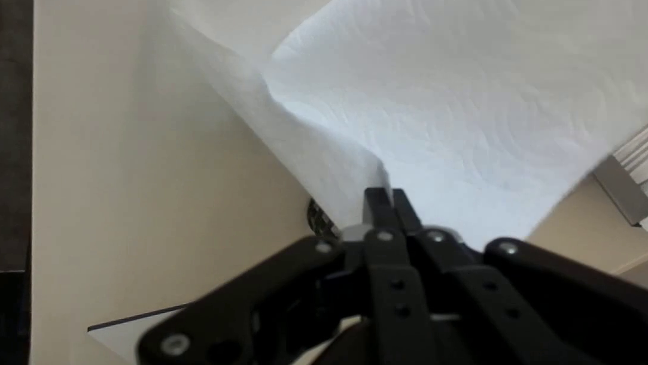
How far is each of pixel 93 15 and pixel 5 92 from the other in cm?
114.5

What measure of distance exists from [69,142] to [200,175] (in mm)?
94

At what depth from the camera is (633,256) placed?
21.38 inches

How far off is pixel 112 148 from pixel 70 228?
0.339 feet

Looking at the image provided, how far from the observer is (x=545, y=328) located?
0.085 metres

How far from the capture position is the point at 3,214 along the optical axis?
1453 mm

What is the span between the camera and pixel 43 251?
36.4cm

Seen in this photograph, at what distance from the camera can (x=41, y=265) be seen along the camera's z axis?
1.242ft

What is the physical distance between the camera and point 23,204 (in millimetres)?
1446

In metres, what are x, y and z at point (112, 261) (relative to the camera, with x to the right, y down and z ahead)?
(-0.198, 0.073, 0.403)

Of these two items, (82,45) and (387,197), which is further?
(82,45)

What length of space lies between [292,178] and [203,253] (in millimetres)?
133

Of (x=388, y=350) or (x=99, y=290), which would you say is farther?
(x=99, y=290)

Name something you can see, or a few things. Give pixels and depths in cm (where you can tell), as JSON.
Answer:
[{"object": "white napkin", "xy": [456, 90]}, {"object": "counter", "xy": [157, 198], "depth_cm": 34.6}]

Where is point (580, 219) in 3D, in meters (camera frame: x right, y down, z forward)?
(0.281, 0.040, 0.498)

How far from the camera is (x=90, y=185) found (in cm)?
31.4

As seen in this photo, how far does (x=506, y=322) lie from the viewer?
0.088m

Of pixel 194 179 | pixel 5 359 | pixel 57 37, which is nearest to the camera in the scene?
pixel 57 37
